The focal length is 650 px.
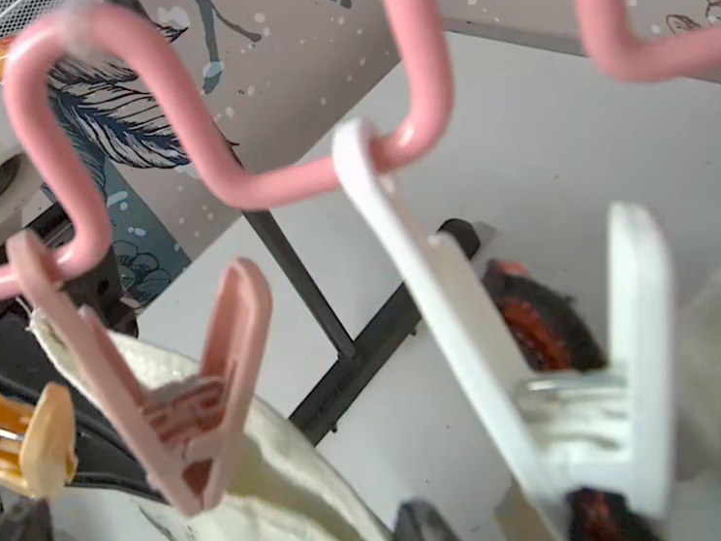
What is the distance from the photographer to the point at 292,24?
2.718 ft

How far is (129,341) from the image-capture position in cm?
20.1

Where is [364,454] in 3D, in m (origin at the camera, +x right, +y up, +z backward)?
(-0.003, -0.131, -0.563)

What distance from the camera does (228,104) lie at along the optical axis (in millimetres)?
817

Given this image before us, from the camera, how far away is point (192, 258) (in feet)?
2.866

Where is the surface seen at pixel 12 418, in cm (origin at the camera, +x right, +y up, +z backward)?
(-10.9, -4.4, -19.6)

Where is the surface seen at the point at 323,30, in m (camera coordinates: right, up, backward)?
(-0.049, 0.303, -0.861)

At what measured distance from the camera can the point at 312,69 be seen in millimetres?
875

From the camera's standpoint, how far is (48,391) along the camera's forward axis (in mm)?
192

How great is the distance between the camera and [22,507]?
0.090 meters

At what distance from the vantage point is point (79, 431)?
0.709 feet

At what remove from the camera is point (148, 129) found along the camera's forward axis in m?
0.761
